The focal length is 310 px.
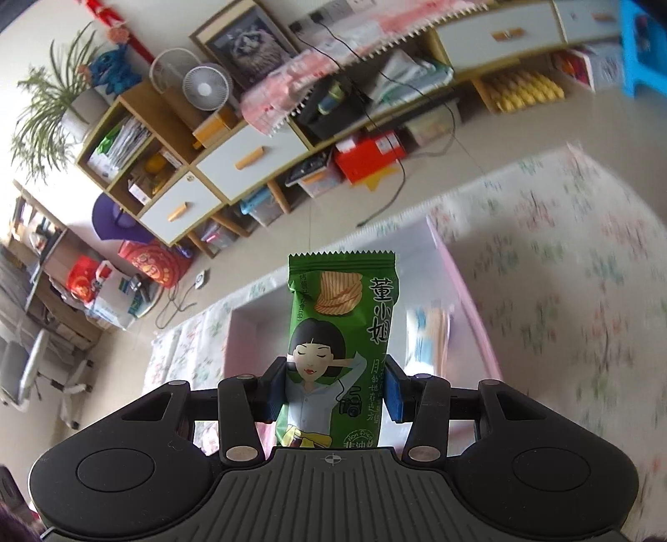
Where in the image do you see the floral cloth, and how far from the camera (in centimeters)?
(575, 271), 20.9 centimeters

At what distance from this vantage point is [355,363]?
0.357 feet

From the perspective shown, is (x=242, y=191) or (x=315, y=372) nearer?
(x=315, y=372)

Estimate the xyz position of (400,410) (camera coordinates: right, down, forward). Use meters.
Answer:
(0.020, 0.038, 0.090)

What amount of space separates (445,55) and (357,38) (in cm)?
26.5

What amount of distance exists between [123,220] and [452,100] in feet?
4.455

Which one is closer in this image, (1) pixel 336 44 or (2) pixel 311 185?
(1) pixel 336 44

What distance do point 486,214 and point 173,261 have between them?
140.3cm

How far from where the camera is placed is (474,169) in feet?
2.540

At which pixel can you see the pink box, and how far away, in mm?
(463, 294), 233 mm

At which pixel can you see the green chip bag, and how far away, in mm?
(340, 346), 109 mm

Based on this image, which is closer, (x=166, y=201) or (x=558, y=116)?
(x=558, y=116)

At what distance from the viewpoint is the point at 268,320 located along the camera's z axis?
36.5cm

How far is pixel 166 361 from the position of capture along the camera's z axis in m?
0.461

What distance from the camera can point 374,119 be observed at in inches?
33.53

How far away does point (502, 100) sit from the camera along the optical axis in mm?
818

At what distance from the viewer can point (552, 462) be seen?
1.77 inches

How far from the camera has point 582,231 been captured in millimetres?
220

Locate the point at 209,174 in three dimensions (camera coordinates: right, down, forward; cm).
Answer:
(-43.8, -39.6, 97.0)

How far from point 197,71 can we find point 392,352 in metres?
1.054
